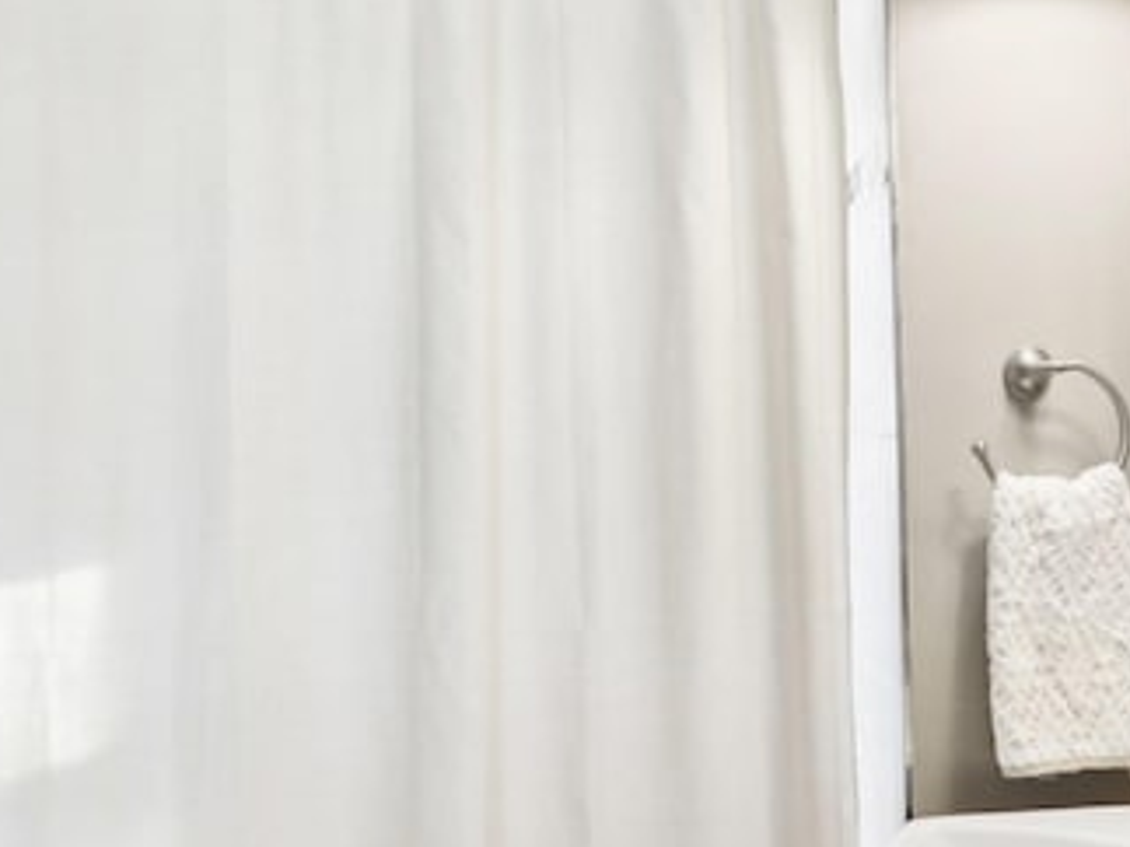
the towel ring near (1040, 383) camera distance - 140 cm.
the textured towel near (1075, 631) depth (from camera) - 133 cm.
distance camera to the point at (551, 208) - 138 cm.
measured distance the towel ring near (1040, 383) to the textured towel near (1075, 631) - 27 cm.
